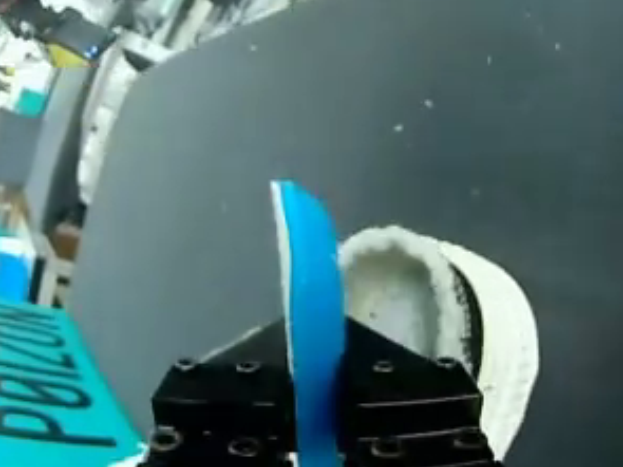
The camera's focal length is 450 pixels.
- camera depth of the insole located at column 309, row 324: 9.2 cm
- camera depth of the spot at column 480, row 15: 17.7 cm
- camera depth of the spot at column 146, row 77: 54.3 cm
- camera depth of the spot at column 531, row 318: 13.8 cm
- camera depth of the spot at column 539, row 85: 15.2 cm
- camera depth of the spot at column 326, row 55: 25.8 cm
